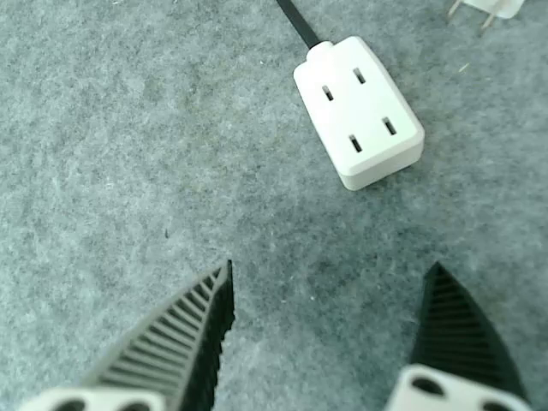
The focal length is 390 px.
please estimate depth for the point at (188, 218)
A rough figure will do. Estimated at 17 cm.
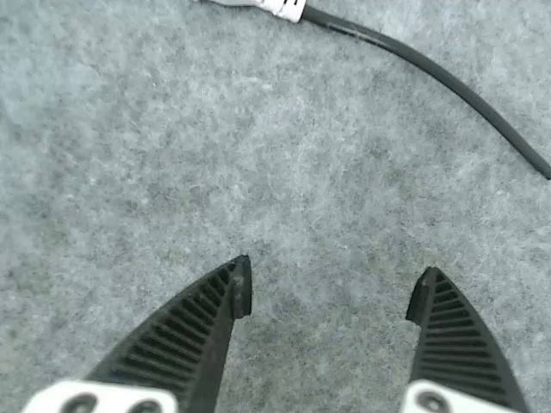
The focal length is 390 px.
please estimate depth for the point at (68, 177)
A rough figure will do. Estimated at 12 cm.
